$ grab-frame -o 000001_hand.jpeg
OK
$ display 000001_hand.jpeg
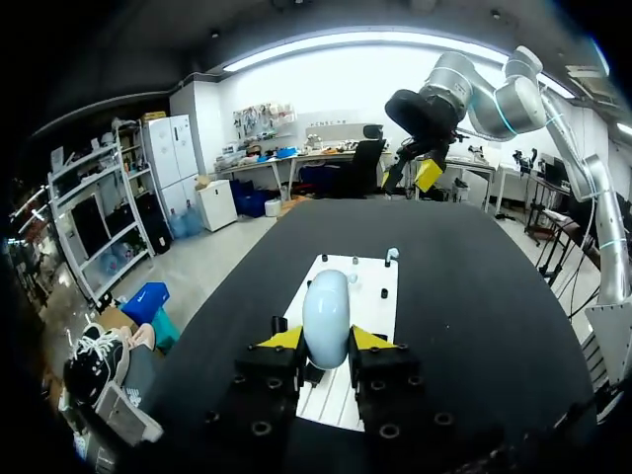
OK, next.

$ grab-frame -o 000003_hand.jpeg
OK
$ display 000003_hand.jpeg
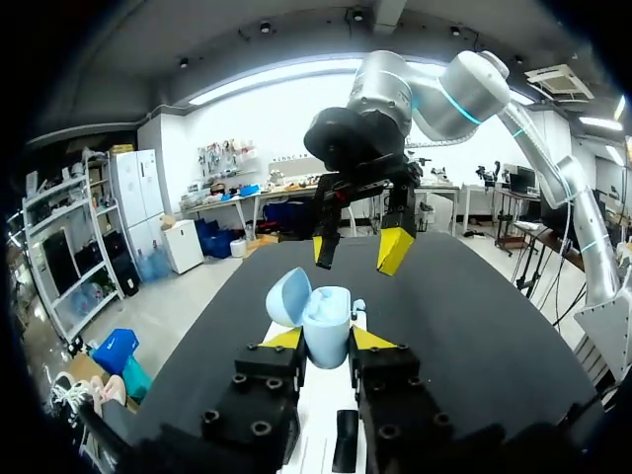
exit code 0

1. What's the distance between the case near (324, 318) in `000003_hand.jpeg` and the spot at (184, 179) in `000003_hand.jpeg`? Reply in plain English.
roughly 394 centimeters
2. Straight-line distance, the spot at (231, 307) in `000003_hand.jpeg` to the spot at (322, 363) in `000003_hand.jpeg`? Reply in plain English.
Estimated: 36 centimeters.
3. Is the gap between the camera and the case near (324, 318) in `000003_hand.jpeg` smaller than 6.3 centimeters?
No
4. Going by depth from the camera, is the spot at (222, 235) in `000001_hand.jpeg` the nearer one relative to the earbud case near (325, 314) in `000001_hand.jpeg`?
No
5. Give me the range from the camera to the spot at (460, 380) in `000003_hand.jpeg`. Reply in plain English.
It's about 19 centimeters away.
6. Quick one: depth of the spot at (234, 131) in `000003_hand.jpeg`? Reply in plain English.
The spot at (234, 131) in `000003_hand.jpeg` sits about 269 centimeters away.
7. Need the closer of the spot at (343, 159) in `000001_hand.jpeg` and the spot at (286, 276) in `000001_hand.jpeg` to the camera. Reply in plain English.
The spot at (286, 276) in `000001_hand.jpeg` is nearer the lens.
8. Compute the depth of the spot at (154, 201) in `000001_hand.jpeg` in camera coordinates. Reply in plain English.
That's 210 centimeters.
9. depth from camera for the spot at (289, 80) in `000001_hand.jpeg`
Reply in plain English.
Estimated at 240 centimeters.
